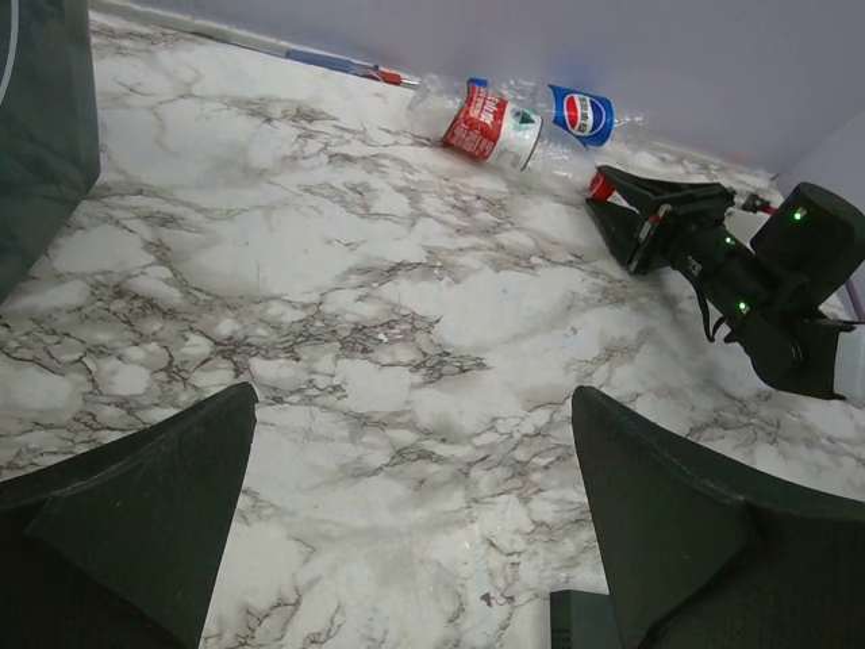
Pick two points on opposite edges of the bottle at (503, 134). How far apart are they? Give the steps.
Actual size ≈ 6.5 cm
Edges: (490, 166), (517, 104)
Size in pixels = sqrt((517 - 490)^2 + (166 - 104)^2) = 68 px
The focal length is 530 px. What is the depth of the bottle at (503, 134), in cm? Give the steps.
Distance = focal length * actual size / size in pixels = 530 * 6.5 / 68 = 50.7 cm
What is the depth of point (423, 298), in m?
0.44
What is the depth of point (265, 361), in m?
0.36
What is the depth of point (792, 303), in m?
0.43
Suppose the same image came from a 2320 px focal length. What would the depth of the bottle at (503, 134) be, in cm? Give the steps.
Distance = focal length * actual size / size in pixels = 2320 * 6.5 / 68 = 221.8 cm
